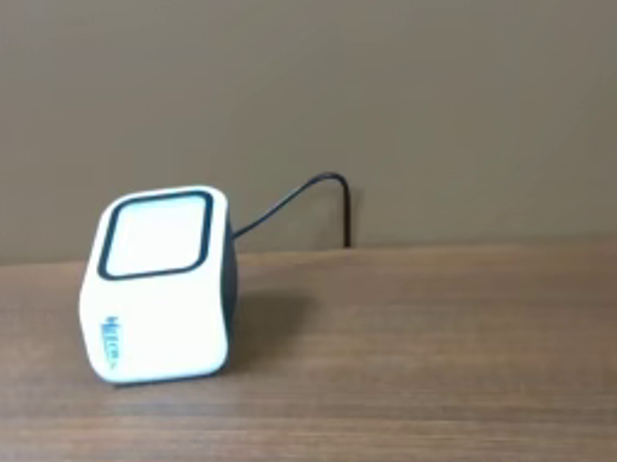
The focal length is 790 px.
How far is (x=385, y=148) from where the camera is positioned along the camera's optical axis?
24.07 inches

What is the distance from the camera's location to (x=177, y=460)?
42.3 cm

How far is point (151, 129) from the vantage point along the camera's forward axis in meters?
0.648

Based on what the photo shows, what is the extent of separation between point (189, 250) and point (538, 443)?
24.8 cm

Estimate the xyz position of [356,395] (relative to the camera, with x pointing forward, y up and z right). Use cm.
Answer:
(45.3, -9.6, 2.9)

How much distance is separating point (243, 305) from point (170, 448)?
165 mm

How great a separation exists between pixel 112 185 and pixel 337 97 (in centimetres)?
21.1

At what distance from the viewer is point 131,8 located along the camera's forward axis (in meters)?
0.610

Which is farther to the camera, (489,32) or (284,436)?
(489,32)

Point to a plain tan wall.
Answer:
[562,8]

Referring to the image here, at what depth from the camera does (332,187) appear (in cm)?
63.5

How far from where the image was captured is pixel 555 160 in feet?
1.921

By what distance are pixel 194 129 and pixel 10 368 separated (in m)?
0.229

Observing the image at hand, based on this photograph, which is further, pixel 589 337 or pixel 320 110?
pixel 320 110

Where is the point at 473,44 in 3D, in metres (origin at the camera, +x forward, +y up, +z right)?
(0.564, 0.133, 0.119)

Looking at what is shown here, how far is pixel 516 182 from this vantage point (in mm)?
600

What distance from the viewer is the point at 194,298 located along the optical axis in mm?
482

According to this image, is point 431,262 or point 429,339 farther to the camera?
point 431,262
